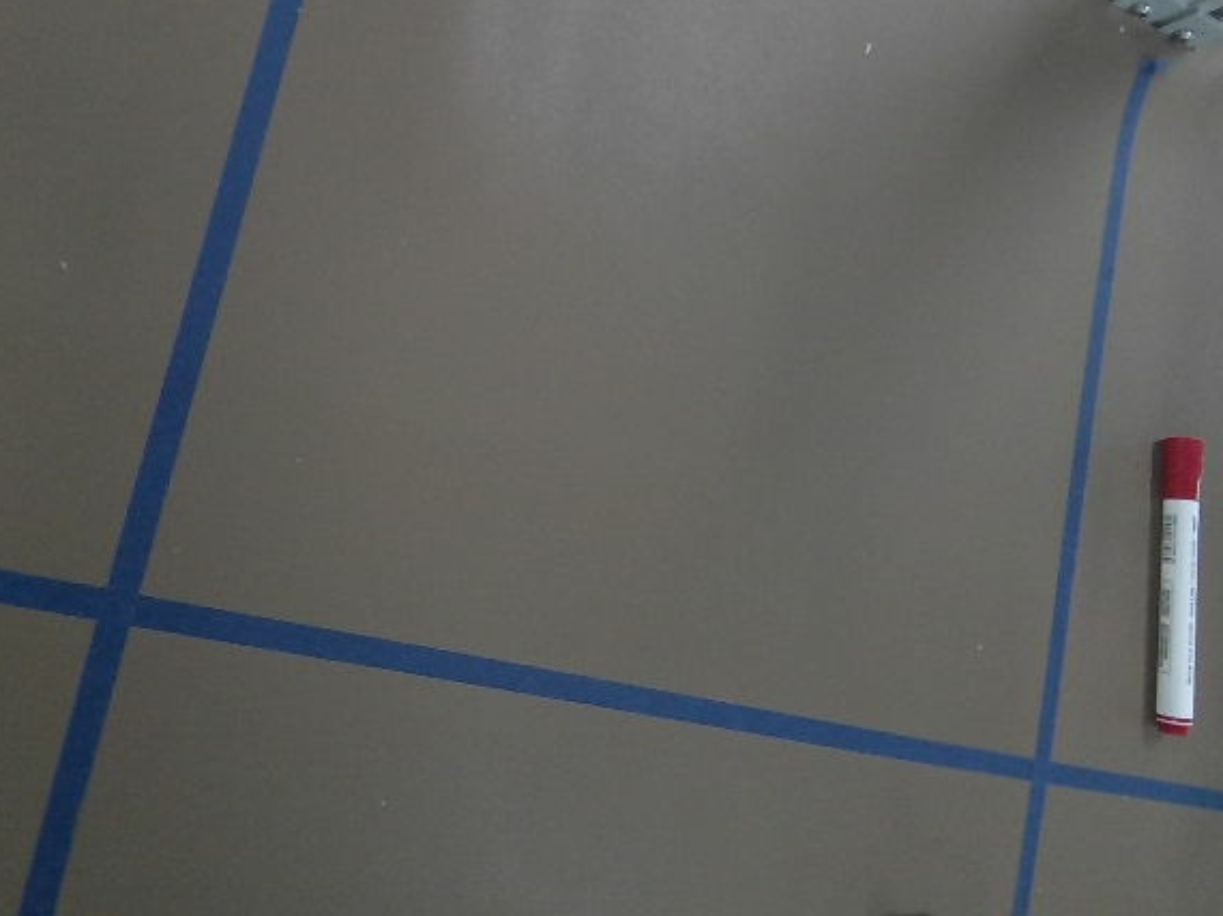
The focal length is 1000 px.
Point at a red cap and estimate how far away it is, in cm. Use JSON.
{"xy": [1183, 453], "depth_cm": 49.7}
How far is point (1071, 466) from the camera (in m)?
0.48
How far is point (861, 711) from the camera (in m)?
0.42
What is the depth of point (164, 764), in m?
0.32
